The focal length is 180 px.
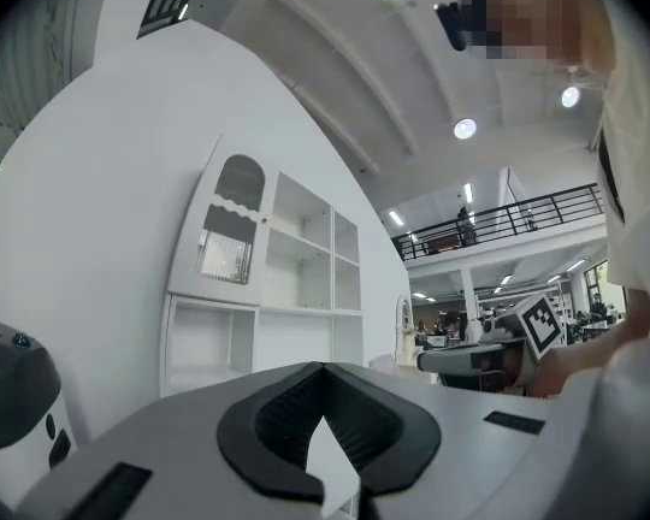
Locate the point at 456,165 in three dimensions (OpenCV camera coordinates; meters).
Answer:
(3.997, -2.933, 4.525)

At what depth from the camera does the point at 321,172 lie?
1.598m

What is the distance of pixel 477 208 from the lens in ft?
15.404

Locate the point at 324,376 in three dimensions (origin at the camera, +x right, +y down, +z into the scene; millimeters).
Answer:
(0, 70, 96)

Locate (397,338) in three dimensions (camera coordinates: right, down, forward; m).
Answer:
(0.894, 0.957, 2.009)

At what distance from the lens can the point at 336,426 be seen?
0.079m

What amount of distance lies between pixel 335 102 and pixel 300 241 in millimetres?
5094

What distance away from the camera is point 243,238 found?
0.610 m

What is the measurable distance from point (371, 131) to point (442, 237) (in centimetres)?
360.5

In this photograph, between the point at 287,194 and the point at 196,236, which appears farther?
the point at 287,194

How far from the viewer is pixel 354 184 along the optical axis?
82.52 inches

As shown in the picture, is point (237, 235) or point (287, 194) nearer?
point (237, 235)

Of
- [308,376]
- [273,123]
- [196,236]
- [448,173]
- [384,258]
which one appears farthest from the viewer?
[448,173]

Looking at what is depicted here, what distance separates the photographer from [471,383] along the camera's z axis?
0.503 ft

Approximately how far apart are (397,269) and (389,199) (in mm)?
3645

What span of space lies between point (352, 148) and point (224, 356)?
5.881m

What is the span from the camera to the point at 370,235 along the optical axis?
6.730 ft

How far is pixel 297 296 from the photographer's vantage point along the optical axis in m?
1.046

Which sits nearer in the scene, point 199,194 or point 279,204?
point 199,194

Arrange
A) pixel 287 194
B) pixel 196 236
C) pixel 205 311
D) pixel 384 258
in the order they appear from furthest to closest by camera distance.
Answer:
1. pixel 384 258
2. pixel 287 194
3. pixel 205 311
4. pixel 196 236

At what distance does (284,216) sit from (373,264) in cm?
118.7

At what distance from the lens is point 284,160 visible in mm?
1237

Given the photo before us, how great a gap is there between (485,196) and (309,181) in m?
6.208
